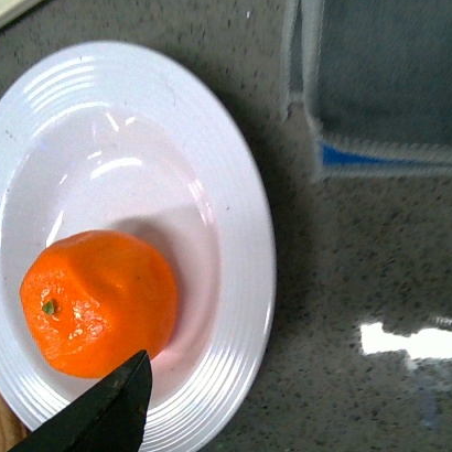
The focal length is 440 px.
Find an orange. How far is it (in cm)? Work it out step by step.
Position in the image: (97, 291)
Opposite edges: (28, 328), (172, 273)
Span in pixels = √((172 − 28)² + (328 − 273)²) = 154 px
True span ≈ 7.1 cm
Depth = focal length × true span / span in pixels = 440 × 7.1 / 154 = 20.3 cm
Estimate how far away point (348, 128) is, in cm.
19.1
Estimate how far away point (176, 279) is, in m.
0.240
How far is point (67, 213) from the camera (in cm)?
27.0
